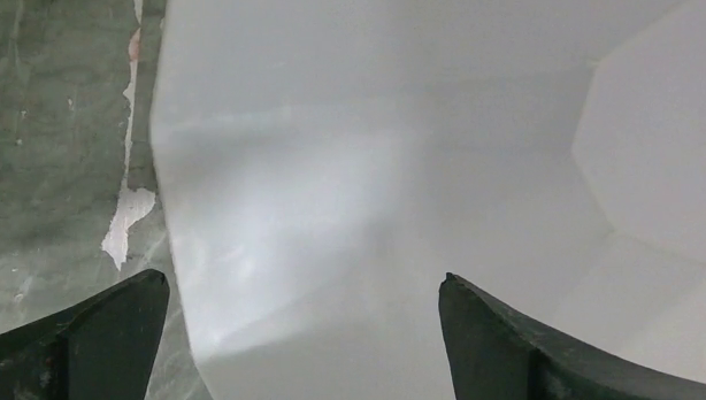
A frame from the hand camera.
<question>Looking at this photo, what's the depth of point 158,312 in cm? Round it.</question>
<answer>Roughly 14 centimetres</answer>
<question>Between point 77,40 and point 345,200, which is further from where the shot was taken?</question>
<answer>Point 345,200</answer>
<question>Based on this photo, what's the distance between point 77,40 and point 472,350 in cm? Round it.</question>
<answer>Roughly 14 centimetres</answer>
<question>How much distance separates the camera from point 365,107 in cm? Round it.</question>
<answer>Roughly 23 centimetres</answer>
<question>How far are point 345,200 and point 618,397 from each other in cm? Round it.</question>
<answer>Roughly 19 centimetres</answer>
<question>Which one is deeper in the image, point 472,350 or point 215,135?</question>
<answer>Point 215,135</answer>
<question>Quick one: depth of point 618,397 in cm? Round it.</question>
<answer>Roughly 6 centimetres</answer>
